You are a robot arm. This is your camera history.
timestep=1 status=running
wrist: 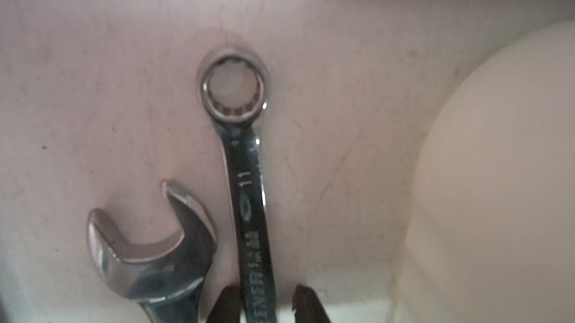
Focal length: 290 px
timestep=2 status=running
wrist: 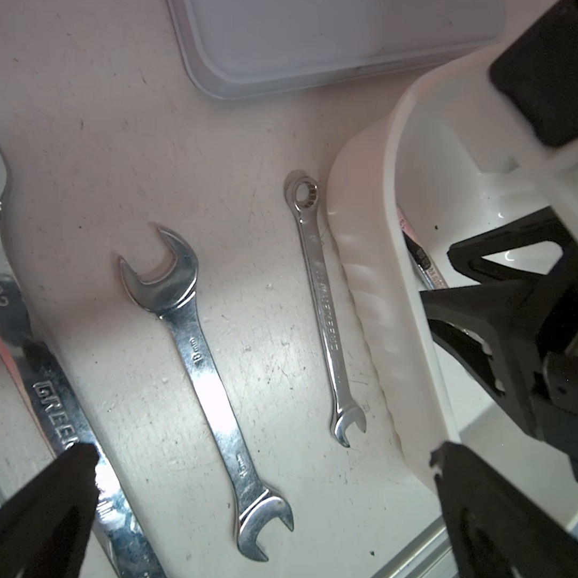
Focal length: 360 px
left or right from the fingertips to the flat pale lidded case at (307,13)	right
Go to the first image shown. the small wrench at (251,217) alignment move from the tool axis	0.4 centimetres to the left and 3.1 centimetres up
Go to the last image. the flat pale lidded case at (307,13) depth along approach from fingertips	13.7 centimetres
